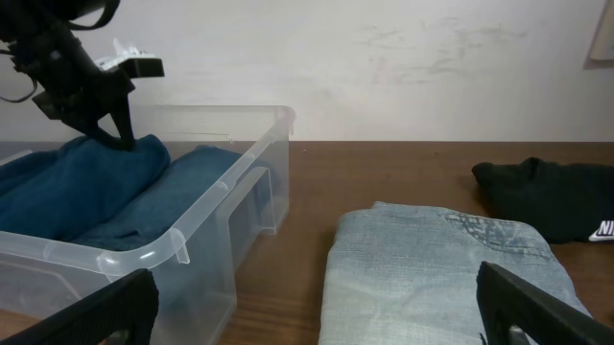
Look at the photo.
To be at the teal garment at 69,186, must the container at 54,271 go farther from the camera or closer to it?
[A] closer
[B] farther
B
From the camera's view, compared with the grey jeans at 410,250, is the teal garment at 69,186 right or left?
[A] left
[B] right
A
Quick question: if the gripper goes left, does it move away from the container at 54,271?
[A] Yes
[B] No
B
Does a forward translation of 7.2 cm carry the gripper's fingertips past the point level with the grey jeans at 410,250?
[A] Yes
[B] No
B
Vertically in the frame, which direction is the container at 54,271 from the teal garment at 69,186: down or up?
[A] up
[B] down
B
